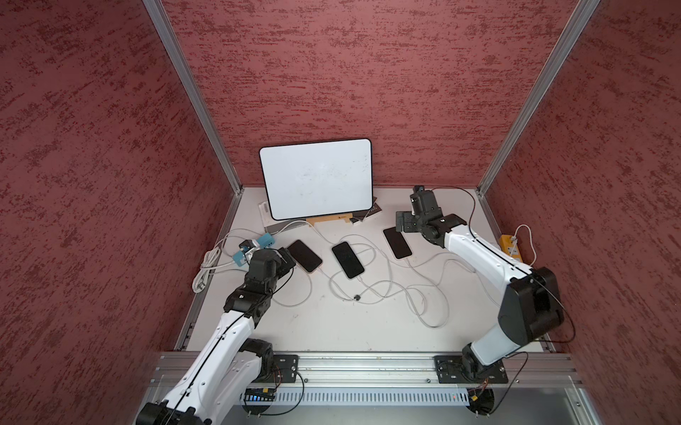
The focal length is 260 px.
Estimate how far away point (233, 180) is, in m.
1.22
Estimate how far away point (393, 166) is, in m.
1.18
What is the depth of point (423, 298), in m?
0.88
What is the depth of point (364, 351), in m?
0.79
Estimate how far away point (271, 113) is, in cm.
97.5
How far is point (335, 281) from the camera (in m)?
0.93
